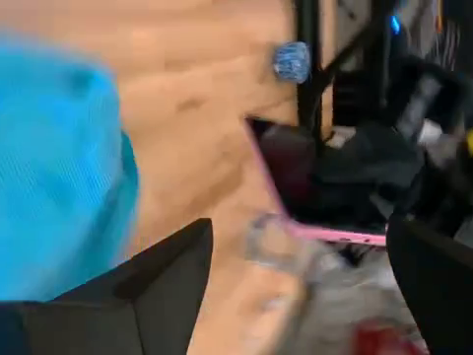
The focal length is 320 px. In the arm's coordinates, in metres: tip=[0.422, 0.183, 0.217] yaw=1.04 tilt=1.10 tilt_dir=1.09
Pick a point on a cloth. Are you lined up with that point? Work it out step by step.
Cloth: at (39, 169)
Going straight down, the gripper lands at: (23, 165)
Gap right in the image ≈ 0.007 m
Gap up in the image ≈ -0.004 m
Image right, in the arm's axes = (cos(yaw), sin(yaw)) = (cos(1.04), sin(1.04)) = (0.506, 0.862)
Image up, in the arm's axes = (-sin(yaw), cos(yaw)) = (-0.862, 0.506)
Move = gap right × image right + gap up × image up = 0.007 × (0.506, 0.862) + (-0.004) × (-0.862, 0.506) = (0.007, 0.004) m
Target = tip + move = (0.422, 0.183) + (0.007, 0.004) = (0.429, 0.187) m
Length of the move = √(0.007² + 0.004²) = 0.008 m
Lined up (within 0.02 m)? 0.008 < 0.02, so yes
